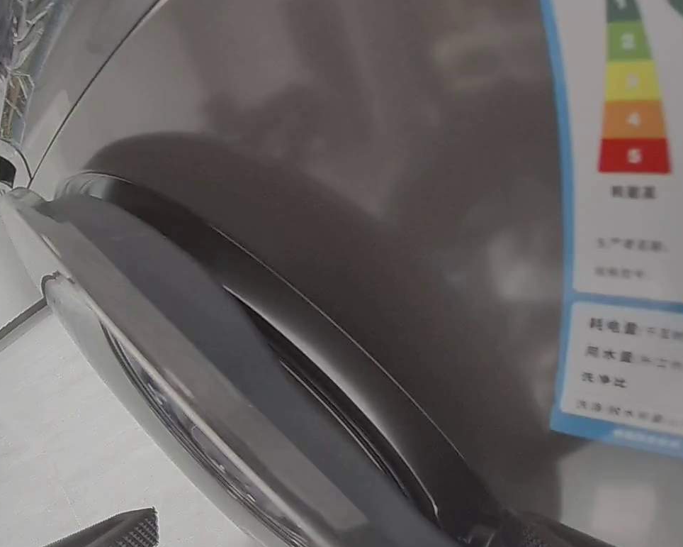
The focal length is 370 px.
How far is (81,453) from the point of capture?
990 mm

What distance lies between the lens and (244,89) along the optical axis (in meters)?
0.069

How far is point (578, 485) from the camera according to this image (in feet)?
0.243

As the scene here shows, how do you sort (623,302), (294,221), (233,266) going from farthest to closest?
(233,266)
(294,221)
(623,302)

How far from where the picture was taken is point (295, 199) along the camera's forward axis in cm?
8.1

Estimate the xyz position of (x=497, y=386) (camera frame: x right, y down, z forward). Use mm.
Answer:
(34, 24, 75)

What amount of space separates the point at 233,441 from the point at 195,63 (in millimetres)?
80

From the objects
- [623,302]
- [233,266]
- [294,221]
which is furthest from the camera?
[233,266]

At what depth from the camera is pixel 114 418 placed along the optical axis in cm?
111.7

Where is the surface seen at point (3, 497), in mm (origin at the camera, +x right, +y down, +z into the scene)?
(-1243, 776, 862)

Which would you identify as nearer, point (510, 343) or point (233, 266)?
point (510, 343)

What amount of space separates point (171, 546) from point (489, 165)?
0.933 metres

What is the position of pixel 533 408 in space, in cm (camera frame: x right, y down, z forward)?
(4.2, 2.8, 7.2)

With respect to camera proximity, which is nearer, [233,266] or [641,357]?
[641,357]

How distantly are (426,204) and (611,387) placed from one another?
0.159 feet

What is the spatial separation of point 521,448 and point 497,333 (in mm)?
36

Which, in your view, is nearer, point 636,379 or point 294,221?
point 636,379

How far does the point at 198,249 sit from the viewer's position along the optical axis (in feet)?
0.363

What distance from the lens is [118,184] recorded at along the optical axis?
125 millimetres

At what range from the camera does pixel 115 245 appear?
90 mm

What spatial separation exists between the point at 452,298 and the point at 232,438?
0.053 meters

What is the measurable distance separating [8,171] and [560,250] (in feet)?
1.263

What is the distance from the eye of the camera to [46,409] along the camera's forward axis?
1320 millimetres
